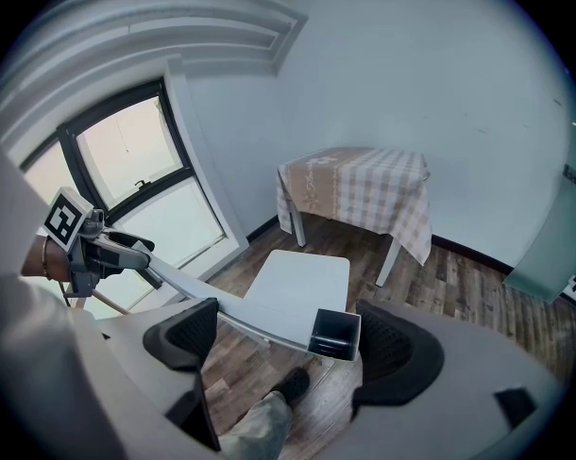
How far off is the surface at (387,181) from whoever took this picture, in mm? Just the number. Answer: 491
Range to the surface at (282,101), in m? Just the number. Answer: 1.214
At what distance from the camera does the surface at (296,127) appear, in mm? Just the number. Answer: 1311
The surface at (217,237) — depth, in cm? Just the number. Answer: 154.4
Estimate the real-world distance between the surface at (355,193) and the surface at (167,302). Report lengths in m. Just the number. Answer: 1.641
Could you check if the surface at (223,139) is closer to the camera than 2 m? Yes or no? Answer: yes
